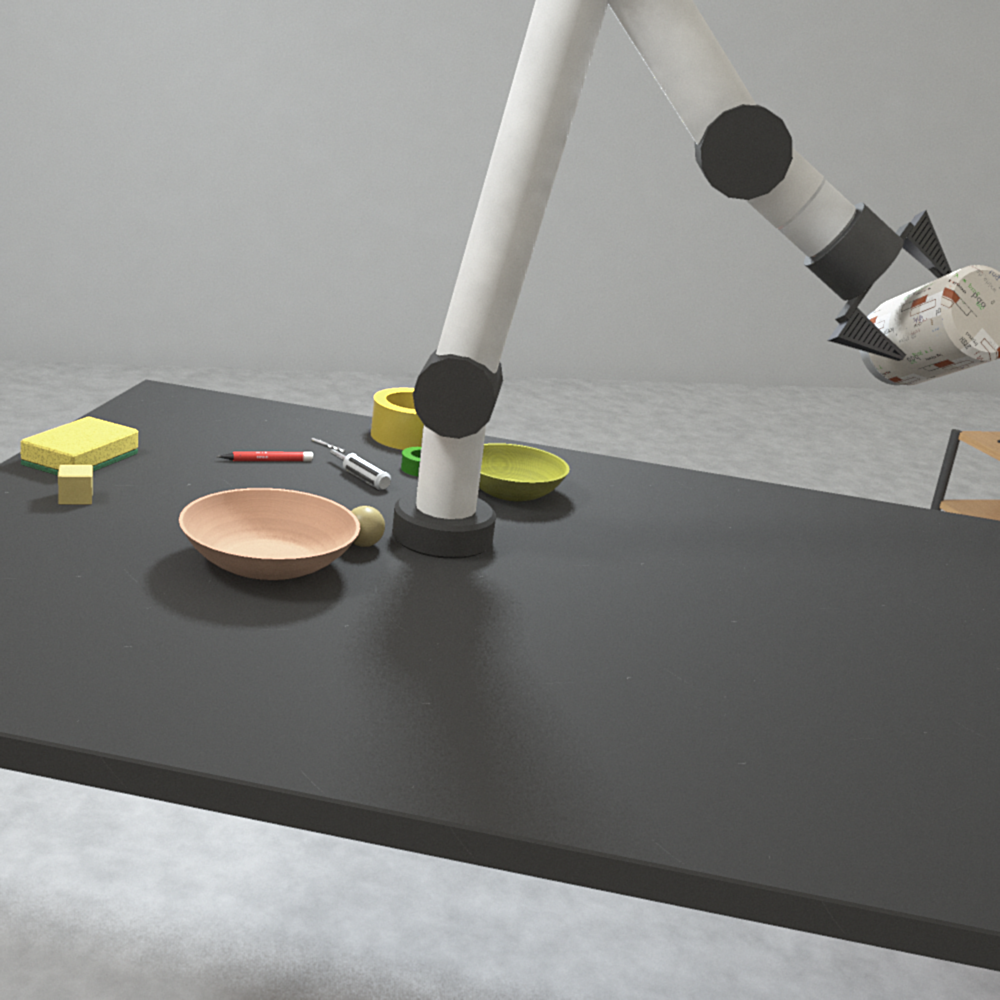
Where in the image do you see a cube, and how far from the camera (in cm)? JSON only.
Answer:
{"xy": [75, 485], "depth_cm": 117.9}

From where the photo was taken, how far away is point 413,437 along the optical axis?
57.04 inches

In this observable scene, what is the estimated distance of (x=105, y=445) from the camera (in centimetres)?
127.9

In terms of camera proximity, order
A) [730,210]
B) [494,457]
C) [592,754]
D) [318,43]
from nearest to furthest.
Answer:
[592,754] → [494,457] → [318,43] → [730,210]

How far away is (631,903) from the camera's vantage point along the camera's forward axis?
1.91 m

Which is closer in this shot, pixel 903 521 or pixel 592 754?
pixel 592 754

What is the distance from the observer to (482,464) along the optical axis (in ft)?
4.56

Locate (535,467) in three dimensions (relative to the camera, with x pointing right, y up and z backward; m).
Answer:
(0.041, 0.038, -1.398)

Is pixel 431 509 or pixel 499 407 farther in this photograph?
pixel 499 407

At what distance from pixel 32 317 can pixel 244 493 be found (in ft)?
10.93

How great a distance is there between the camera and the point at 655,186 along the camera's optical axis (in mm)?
4636

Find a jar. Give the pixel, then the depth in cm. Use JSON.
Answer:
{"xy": [940, 327], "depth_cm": 103.2}

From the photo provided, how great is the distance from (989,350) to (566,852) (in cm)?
57.8

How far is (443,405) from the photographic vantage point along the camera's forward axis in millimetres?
1123

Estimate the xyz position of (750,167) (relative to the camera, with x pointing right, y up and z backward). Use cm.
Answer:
(21.5, 28.5, -102.6)

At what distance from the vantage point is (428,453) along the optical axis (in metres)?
1.16

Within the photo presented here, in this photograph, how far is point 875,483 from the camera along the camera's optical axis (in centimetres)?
405.8

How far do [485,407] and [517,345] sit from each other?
3.64 m

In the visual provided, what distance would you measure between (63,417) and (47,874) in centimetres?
216.0
